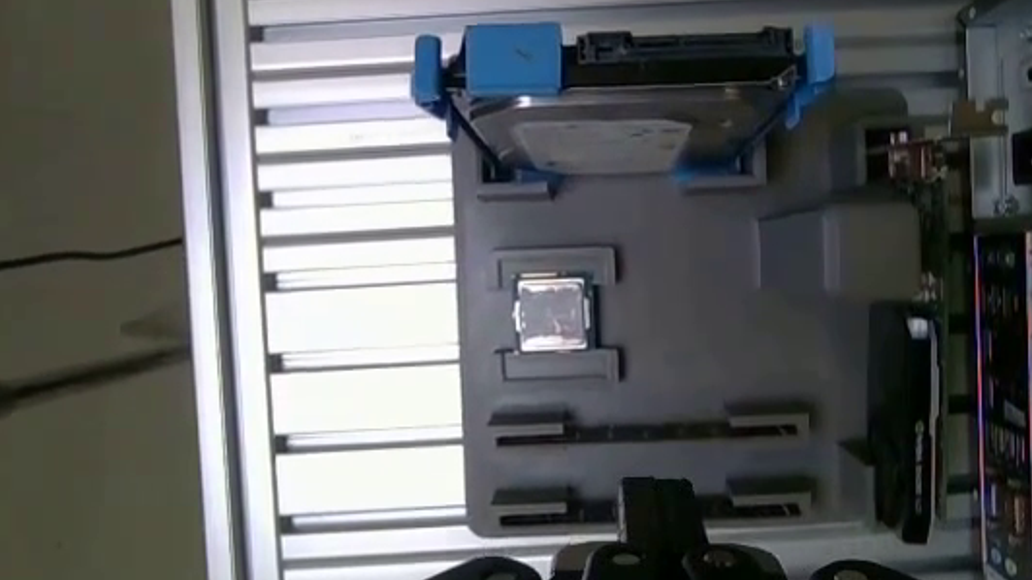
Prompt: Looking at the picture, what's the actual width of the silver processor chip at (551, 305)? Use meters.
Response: Maybe 0.034 m.

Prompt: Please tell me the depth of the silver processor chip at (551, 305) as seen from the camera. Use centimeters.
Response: It's 35.1 cm away.

